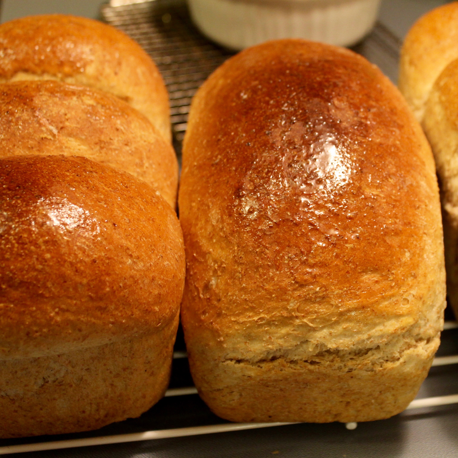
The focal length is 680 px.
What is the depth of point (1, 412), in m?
0.293
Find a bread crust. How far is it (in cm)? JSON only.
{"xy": [308, 239], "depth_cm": 29.0}
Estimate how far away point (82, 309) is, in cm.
26.2
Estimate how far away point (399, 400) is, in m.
0.320
